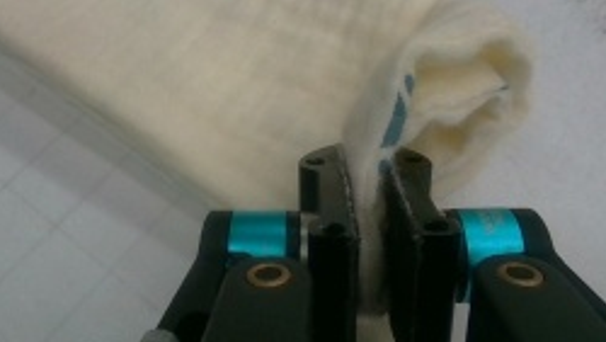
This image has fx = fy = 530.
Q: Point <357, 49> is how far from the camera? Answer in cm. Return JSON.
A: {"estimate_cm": 11.2}
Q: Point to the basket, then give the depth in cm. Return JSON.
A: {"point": null, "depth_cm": null}
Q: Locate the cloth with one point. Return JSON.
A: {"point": [192, 27]}
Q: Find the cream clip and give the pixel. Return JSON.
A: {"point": null}
